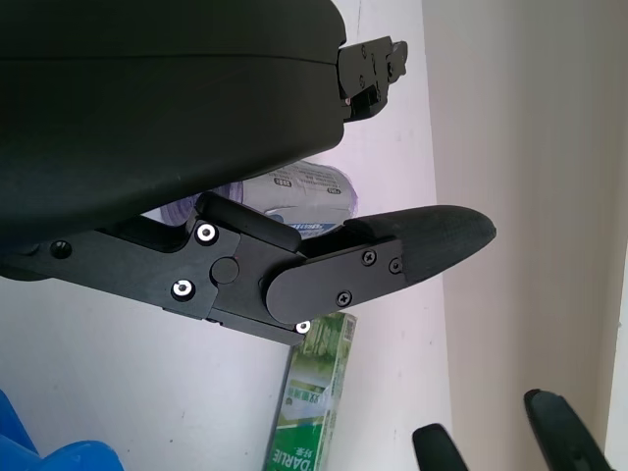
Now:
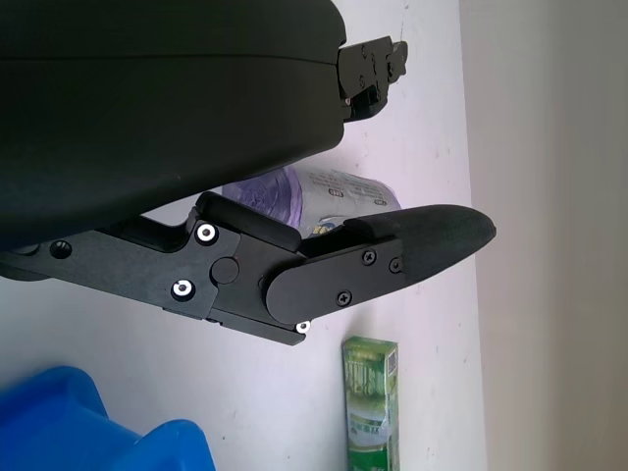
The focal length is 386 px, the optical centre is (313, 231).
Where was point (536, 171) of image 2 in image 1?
[499, 154]
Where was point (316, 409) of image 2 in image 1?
[275, 403]
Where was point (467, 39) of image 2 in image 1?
[430, 20]
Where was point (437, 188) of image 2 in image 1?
[400, 173]
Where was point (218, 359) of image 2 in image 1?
[163, 360]
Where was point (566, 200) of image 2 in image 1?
[528, 183]
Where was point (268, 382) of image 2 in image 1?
[220, 379]
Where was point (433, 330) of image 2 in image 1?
[398, 316]
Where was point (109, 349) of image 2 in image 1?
[32, 358]
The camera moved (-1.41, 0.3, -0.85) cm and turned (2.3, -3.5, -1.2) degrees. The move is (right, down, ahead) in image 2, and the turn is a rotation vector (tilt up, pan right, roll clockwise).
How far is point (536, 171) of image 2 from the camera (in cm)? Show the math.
Match in image 1: (499, 154)
Lens distortion: small
Without the rotation = (499, 154) rotated by (-2.3, 3.5, 1.2) degrees = (529, 172)
Disparity in x = 529 - 536 = -7 px, too small to triangulate
Depth: about 43.5 cm
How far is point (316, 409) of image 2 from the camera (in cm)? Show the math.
Match in image 1: (275, 403)
Lens distortion: small
Without the rotation = (275, 403) rotated by (-2.3, 3.5, 1.2) degrees = (294, 420)
Disparity in x = 294 - 316 = -22 px
Pixels from centre = 294 - 313 = -19 px
Depth = (focal length * move right - pixels from centre * move ahead) / disparity = (386 * (-1.41) - (-19) * (-0.85)) / (-22) = (-544.26 - 16.15) / (-22) = -560.41 / (-22) = 25.5 cm
